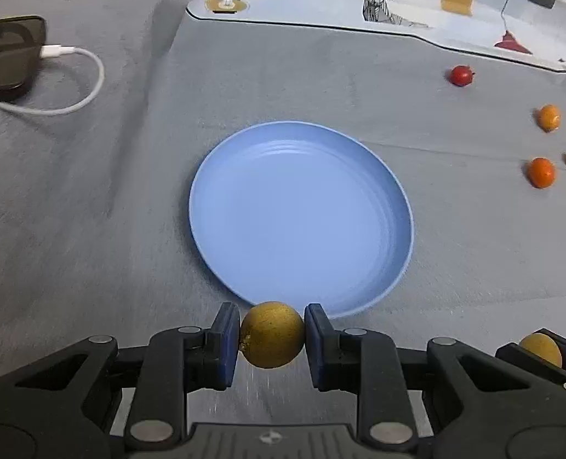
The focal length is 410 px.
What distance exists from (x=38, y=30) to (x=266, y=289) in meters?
0.262

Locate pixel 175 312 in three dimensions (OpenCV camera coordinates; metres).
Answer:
(-0.083, 0.065, 0.306)

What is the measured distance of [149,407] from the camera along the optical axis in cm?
6.8

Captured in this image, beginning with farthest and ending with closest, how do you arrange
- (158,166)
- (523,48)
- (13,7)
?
1. (523,48)
2. (158,166)
3. (13,7)

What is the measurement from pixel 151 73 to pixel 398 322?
13.28 inches

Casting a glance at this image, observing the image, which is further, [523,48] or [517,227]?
[523,48]

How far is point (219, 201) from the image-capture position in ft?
1.152

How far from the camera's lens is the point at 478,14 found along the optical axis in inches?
23.06

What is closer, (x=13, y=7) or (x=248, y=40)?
(x=13, y=7)

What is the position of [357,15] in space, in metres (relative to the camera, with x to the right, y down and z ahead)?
(0.115, -0.323, 0.550)

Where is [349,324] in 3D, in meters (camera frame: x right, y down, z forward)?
(0.055, 0.079, 0.329)

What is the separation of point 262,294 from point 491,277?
0.231m

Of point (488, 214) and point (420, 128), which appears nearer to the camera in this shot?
point (488, 214)

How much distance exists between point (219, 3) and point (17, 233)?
465 millimetres

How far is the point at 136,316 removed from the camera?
295mm

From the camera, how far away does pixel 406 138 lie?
443mm

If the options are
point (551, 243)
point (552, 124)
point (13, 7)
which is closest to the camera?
point (13, 7)

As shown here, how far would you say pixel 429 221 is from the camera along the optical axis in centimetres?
39.3

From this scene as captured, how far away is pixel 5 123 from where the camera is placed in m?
0.198

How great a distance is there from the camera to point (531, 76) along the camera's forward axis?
0.541m

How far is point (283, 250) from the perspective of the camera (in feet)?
1.135

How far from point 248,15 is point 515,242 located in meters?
0.455

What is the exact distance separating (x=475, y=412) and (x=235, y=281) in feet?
0.867
